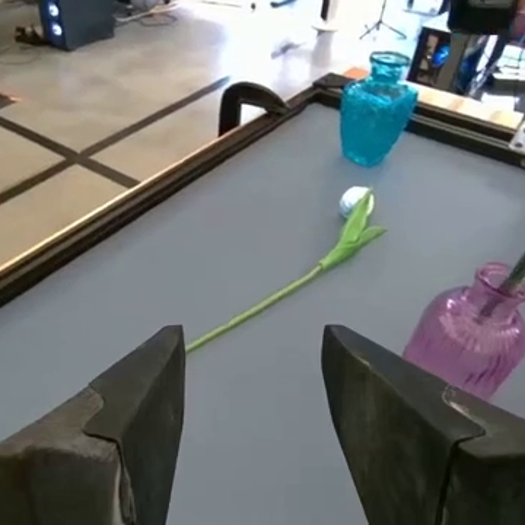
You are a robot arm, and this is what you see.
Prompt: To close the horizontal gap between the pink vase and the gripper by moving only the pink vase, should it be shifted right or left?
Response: left

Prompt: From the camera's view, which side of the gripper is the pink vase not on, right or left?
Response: left

